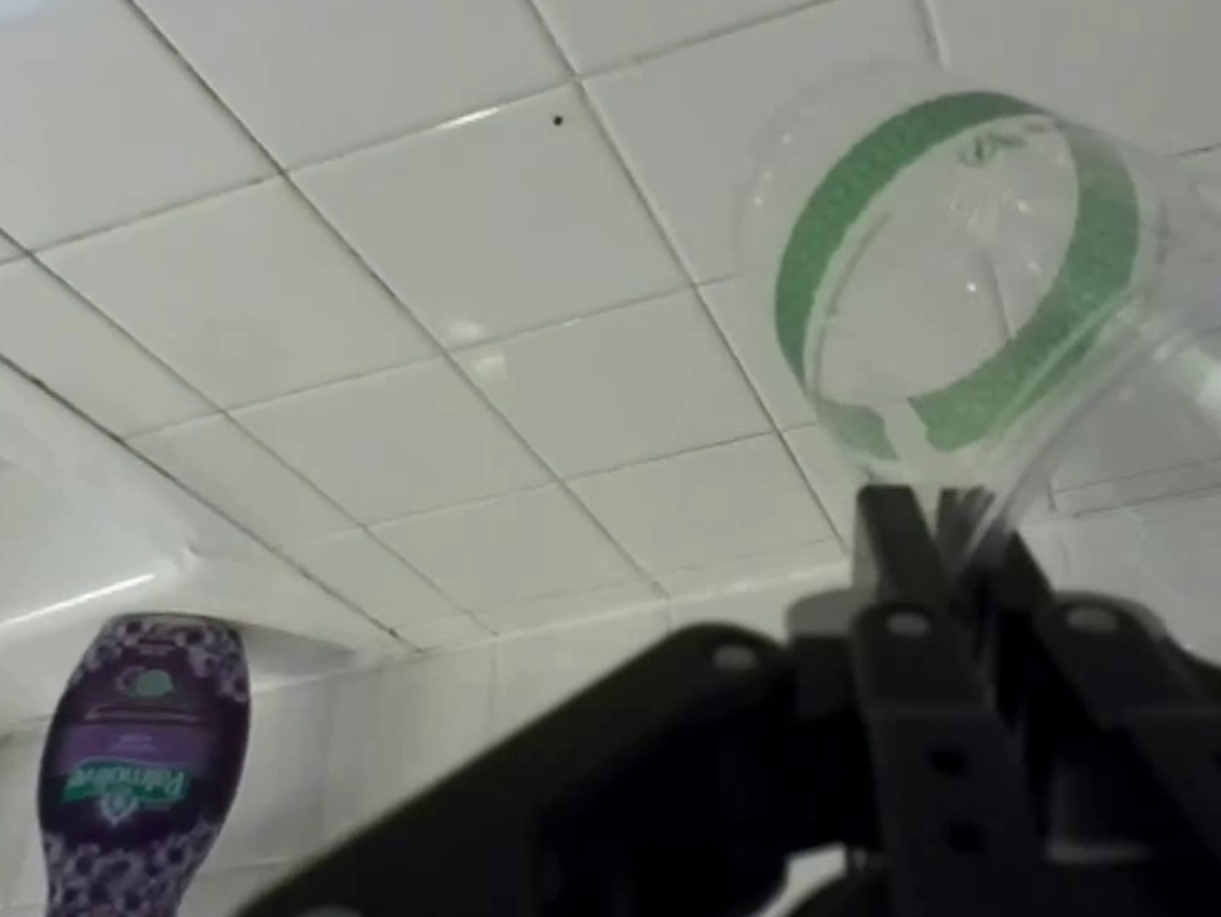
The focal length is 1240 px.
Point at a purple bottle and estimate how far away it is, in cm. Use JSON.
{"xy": [146, 736], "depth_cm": 67.8}
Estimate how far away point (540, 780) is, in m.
0.10
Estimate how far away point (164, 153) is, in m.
0.43
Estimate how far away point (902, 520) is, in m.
0.16
